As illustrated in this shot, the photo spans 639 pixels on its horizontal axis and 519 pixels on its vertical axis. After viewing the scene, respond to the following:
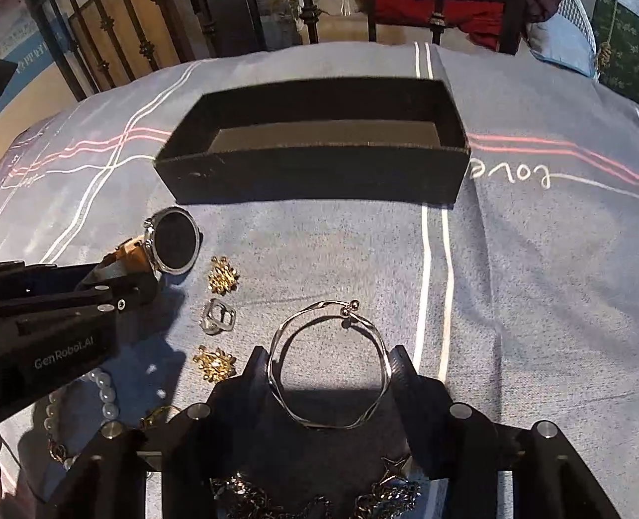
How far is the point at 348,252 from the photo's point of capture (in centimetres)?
16.9

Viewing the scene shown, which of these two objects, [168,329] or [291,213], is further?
[291,213]

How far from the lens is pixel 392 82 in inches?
7.87

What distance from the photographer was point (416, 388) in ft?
0.275

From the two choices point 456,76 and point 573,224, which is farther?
point 456,76

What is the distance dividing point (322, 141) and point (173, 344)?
17.8 cm

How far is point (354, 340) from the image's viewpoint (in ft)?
0.458

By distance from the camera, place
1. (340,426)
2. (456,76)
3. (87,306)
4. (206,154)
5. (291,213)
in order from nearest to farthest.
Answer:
(87,306) < (340,426) < (206,154) < (291,213) < (456,76)

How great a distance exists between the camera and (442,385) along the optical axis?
83 millimetres

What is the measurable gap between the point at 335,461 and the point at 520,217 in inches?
6.68

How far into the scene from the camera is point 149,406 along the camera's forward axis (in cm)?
12.8

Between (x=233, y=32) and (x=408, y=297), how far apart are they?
67.2 cm

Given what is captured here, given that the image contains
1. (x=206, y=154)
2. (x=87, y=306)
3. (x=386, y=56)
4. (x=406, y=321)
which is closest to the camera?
(x=87, y=306)

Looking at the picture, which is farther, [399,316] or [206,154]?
[206,154]

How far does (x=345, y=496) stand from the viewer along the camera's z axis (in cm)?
9.9

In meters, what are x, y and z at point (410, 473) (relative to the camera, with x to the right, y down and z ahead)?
(0.038, 0.089, 0.101)

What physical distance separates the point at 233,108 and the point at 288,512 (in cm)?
28.2

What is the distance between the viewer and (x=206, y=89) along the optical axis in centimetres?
30.0

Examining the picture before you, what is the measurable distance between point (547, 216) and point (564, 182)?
41mm

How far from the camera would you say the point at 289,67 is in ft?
0.969

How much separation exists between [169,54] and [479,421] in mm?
865

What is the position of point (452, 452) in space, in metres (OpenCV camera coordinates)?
(0.033, 0.047, 0.059)

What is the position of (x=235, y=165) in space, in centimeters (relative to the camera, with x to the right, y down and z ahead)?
(-5.1, -5.7, 17.5)
